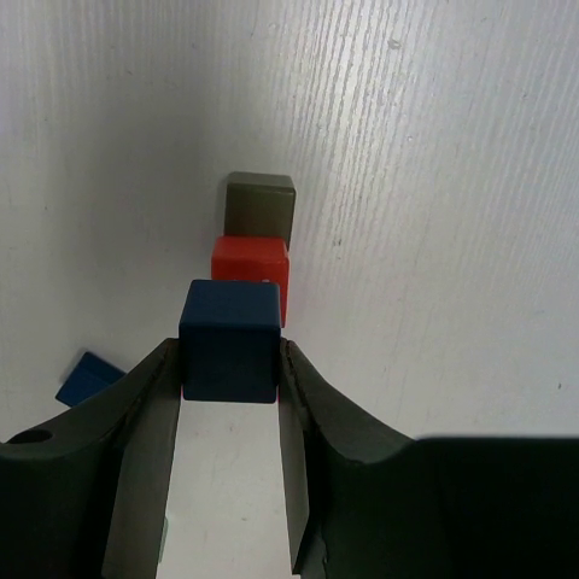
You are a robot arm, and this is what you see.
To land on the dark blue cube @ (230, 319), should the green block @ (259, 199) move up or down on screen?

Down

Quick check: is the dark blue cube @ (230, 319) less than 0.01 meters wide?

No

